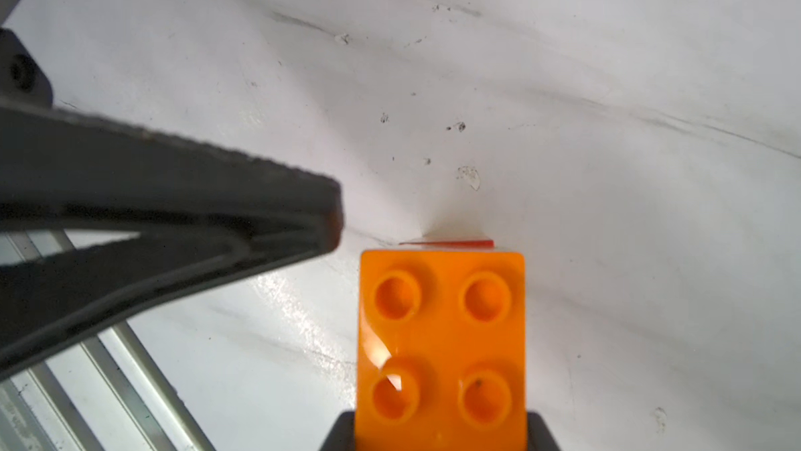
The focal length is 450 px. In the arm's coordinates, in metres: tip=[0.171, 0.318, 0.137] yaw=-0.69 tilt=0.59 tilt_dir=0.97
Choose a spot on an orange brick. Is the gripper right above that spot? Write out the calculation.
Orange brick: at (439, 336)
Spot straight below the gripper: (440, 447)
Offset right in the picture ≈ 0.001 m
Offset up in the picture ≈ 0.025 m
Picture right, in the arm's axes = (cos(yaw), sin(yaw)) = (cos(-0.69), sin(-0.69)) = (0.771, -0.637)
Picture up, in the arm's axes = (-sin(yaw), cos(yaw)) = (0.637, 0.771)
Move = offset right × picture right + offset up × picture up = 0.001 × (0.771, -0.637) + 0.025 × (0.637, 0.771) = (0.017, 0.019) m
Goal = tip + move = (0.171, 0.318) + (0.017, 0.019) = (0.188, 0.337) m
Distance to move = √(0.017² + 0.019²) = 0.025 m
Lined up (within 0.02 m)? 0.025 ≥ 0.02, so no
